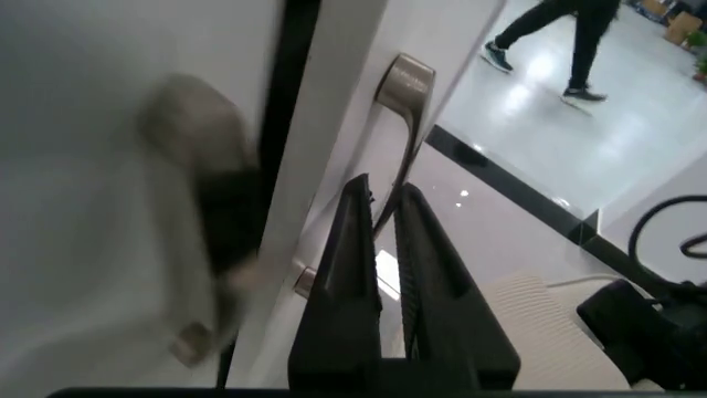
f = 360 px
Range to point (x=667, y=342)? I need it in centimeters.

approx. 21.8 cm

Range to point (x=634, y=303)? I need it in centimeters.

approx. 23.8 cm

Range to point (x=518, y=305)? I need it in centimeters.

approx. 23.4 cm

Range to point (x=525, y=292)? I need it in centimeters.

approx. 24.1 cm

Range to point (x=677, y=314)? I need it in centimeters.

approx. 22.6 cm

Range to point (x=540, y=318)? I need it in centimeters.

approx. 22.6 cm

